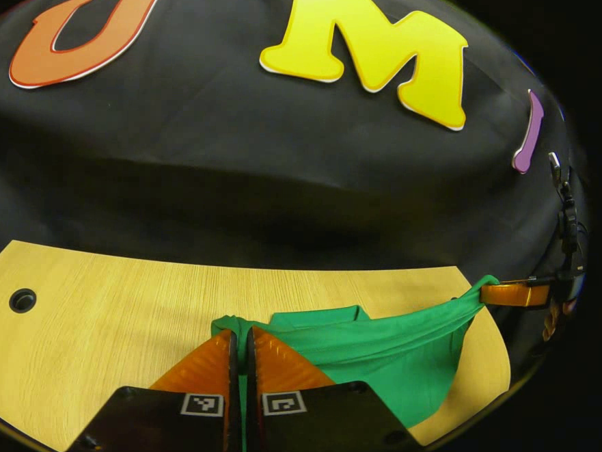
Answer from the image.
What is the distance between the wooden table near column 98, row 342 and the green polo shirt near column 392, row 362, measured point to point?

37.7 cm

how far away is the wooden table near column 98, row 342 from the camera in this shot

13.5 cm

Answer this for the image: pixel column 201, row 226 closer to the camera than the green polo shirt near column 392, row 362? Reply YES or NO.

NO

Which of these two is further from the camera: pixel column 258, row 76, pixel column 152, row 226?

Pixel column 152, row 226

